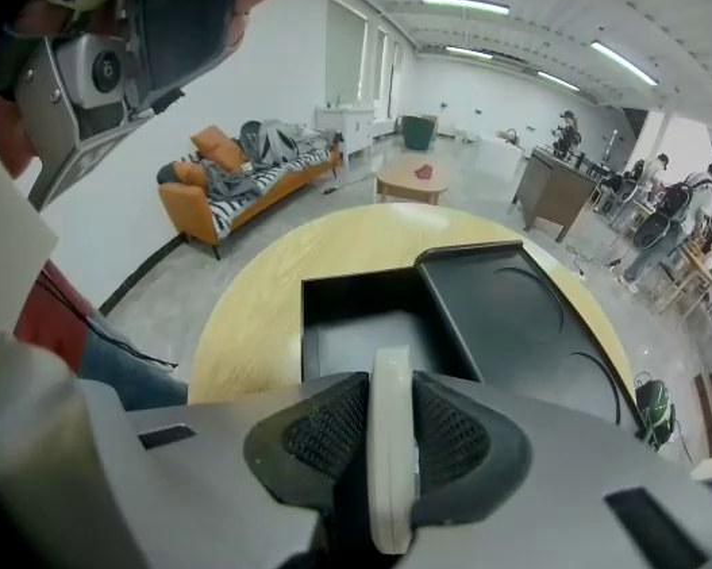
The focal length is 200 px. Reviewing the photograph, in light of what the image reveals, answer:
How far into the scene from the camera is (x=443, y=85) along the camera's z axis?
4.11m

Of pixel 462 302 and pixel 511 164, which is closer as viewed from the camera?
pixel 462 302

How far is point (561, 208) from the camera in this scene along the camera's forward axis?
4.500 ft

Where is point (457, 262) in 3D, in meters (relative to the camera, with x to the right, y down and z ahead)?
(0.097, -0.021, 0.182)

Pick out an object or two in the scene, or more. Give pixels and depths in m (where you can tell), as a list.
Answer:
- slim white remote control (391,464)
- lid (528,323): 0.138 m

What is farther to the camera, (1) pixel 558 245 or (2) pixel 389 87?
(2) pixel 389 87

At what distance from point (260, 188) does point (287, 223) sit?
0.39 metres

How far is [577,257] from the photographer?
1.47 meters

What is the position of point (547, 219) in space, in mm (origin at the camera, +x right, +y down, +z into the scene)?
(1991, -679, 1530)

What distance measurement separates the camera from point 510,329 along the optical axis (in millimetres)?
137

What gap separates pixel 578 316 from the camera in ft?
0.43

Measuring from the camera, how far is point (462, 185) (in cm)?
259.7

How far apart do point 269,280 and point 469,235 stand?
34.4cm

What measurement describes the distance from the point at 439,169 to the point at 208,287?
1.96 metres

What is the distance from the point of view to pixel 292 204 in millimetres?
2045

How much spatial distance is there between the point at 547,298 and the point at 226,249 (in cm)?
188.8

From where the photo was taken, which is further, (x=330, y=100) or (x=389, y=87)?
(x=389, y=87)

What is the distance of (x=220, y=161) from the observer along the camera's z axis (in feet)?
4.67
